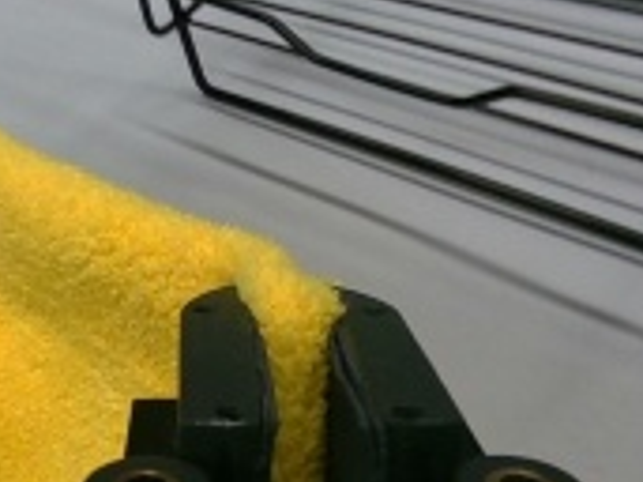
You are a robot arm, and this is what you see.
<question>Estimate how far from the lens the surface at [445, 129] is.</question>
<answer>I'd estimate 282 mm.</answer>
<question>Give me the depth of the surface at [148, 291].</question>
<answer>I'd say 123 mm.</answer>
<question>What's the 3D distance the surface at [486, 32] to the surface at [148, 291]?</question>
<answer>226 mm or so.</answer>
<question>Depth estimate for the surface at [577, 261], please.</question>
<answer>Estimated at 236 mm.</answer>
<question>Between the surface at [133, 197] and the surface at [486, 32], which is nearer the lens?</question>
<answer>That would be the surface at [133, 197].</answer>
